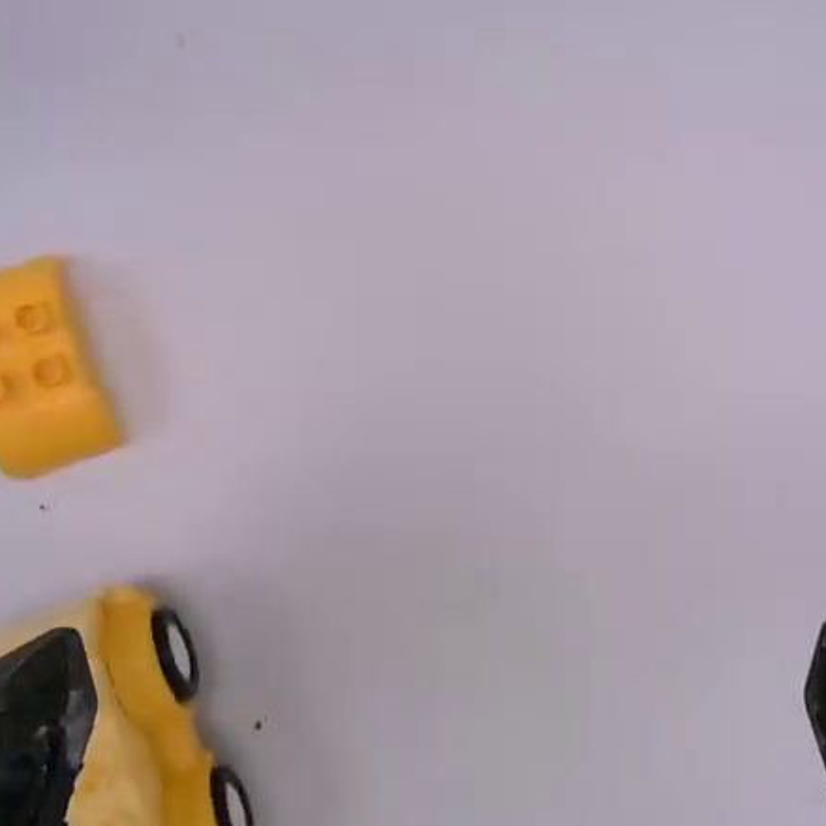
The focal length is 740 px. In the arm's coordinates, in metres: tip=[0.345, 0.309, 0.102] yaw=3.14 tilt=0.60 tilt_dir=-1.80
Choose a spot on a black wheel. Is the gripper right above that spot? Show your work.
Black wheel: at (171, 637)
Going straight down, the gripper lands at: (388, 567)
Error right in the image ~ -0.060 m
Error up in the image ~ -0.015 m
Image right, in the arm's axes = (cos(yaw), sin(yaw)) = (cos(3.14), sin(3.14)) = (-1.000, 0.002)
Image up, in the arm's axes = (-sin(yaw), cos(yaw)) = (-0.002, -1.000)
Move = error right * image right + error up * image up = -0.060 * (-1.000, 0.002) + (-0.015) * (-0.002, -1.000) = (0.060, 0.015) m
Goal = tip + move = (0.345, 0.309) + (0.060, 0.015) = (0.405, 0.324) m
Distance to move = sqrt(0.060**2 + 0.015**2) = 0.062 m
Lined up (within 0.02 m)? 0.062 >= 0.02, so no
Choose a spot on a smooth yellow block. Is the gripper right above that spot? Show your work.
Smooth yellow block: at (42, 412)
Going straight down, the gripper lands at: (388, 567)
Error right in the image ~ -0.095 m
Error up in the image ~ 0.046 m
Image right, in the arm's axes = (cos(yaw), sin(yaw)) = (cos(3.14), sin(3.14)) = (-1.000, 0.002)
Image up, in the arm's axes = (-sin(yaw), cos(yaw)) = (-0.002, -1.000)
Move = error right * image right + error up * image up = -0.095 * (-1.000, 0.002) + 0.046 * (-0.002, -1.000) = (0.095, -0.046) m
Goal = tip + move = (0.345, 0.309) + (0.095, -0.046) = (0.440, 0.263) m
Distance to move = sqrt(0.095**2 + (-0.046)**2) = 0.106 m
Lined up (within 0.02 m)? 0.106 >= 0.02, so no
